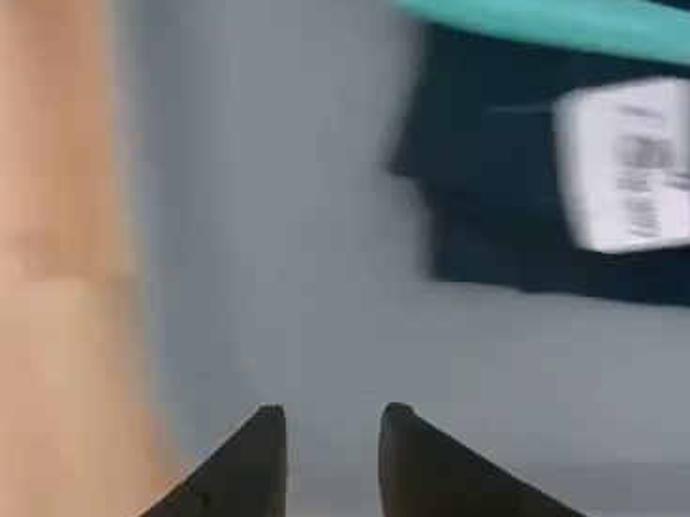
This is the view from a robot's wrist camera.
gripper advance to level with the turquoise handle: 113 mm
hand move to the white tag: 100 mm right / 47 mm up / 103 mm forward
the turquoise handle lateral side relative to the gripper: Right
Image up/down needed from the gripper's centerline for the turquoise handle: Up
